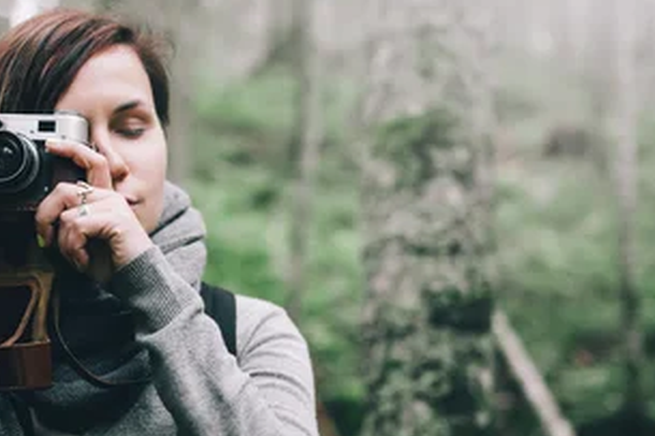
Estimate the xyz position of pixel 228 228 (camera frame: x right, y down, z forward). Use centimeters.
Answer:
(-135, 14, 1069)

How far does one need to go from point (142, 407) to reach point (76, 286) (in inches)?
11.7

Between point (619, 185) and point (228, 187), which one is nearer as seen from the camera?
point (619, 185)

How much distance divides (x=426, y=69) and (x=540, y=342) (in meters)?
7.13

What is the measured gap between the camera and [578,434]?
791cm

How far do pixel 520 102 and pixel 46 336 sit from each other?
18.0 metres

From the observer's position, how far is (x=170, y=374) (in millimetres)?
1386

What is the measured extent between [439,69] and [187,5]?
2.38 metres

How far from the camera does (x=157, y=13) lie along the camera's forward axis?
477 cm

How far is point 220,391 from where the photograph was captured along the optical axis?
1.39 metres

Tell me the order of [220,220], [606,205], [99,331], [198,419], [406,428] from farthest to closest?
[606,205] → [220,220] → [406,428] → [99,331] → [198,419]

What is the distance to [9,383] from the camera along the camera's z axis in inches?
56.1

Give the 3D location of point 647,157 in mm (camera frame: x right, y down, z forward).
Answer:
(5655, -1049, 15358)

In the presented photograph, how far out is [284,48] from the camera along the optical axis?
1731 centimetres

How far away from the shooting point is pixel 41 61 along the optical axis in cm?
166

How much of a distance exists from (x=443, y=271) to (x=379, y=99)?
72 centimetres

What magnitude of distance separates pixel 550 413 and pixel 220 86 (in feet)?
40.2

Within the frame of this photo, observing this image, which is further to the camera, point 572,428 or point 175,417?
point 572,428

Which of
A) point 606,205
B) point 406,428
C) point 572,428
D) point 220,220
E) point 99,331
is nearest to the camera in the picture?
point 99,331

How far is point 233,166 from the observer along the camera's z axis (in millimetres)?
13515

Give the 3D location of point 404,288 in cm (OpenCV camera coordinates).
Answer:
(28, 26, 299)

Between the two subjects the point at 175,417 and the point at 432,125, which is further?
the point at 432,125

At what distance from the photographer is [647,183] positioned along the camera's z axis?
1417 centimetres
